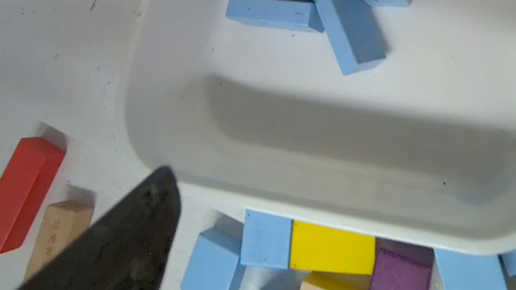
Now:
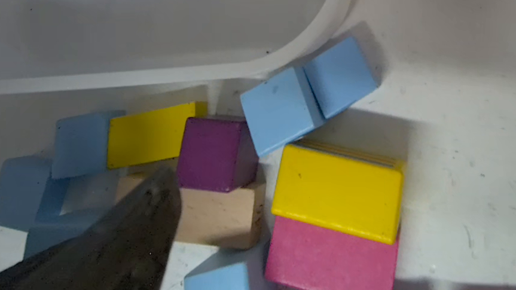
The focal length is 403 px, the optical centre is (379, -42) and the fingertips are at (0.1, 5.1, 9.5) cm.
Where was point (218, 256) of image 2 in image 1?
out of view
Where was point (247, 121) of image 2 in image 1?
[436, 265]
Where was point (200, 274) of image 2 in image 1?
out of view
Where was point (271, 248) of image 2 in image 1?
out of view
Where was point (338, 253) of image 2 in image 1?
out of view
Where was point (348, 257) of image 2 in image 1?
out of view
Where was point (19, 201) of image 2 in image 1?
[211, 279]
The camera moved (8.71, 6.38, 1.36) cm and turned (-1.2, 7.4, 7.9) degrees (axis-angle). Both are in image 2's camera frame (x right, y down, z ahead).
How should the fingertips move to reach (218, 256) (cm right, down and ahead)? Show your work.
In image 1: out of view, so can't triangulate
Depth by eye ≈ 19.3 cm
Right of the camera ≈ -7.8 cm
Down from the camera ≈ 13.3 cm
From the fingertips = (right, down, depth) - fingertips = (-7.8, 13.3, 19.3) - (0.1, 5.1, 9.5) = (-7.9, 8.2, 9.8) cm
Is that point where the fingertips would close? no
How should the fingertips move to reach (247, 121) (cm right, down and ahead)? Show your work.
In image 1: (436, 265)
Lens distortion: small
Corrected for the turn = (436, 265) rotated by (1.2, -7.4, -7.9) degrees = (423, 240)
Shift in x = 423 - 247 = 176 px
Pixels from centre = 423 - 379 = 44 px
Depth = (focal length · move right - pixels from centre · move ahead) / shift = (403 · 8.71 - 44 · 1.36) / 176 = (3510.13 - 59.84) / 176 = 3450.29 / 176 = 19.6 cm
Right of the camera ≈ -6.5 cm
Down from the camera ≈ 7.4 cm
From the fingertips = (right, down, depth) - fingertips = (-6.5, 7.4, 19.6) - (0.1, 5.1, 9.5) = (-6.6, 2.3, 10.1) cm
Is that point where the fingertips would close? no
